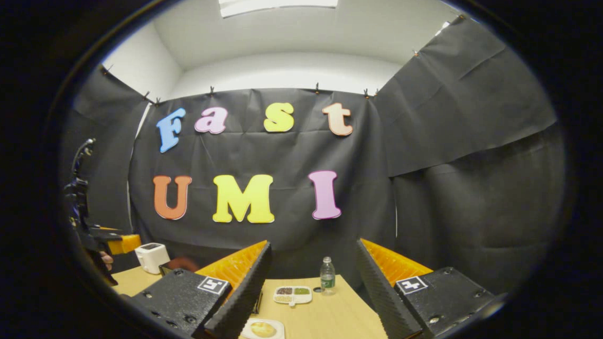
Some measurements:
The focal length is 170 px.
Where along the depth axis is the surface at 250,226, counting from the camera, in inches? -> 34.0 in
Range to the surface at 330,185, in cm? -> 96.4 cm
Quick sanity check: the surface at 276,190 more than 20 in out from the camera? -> Yep
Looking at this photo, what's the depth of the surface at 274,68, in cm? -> 174.7 cm
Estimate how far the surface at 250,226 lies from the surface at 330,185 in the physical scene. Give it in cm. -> 52.9 cm
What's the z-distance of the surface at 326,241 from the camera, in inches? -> 34.3 in
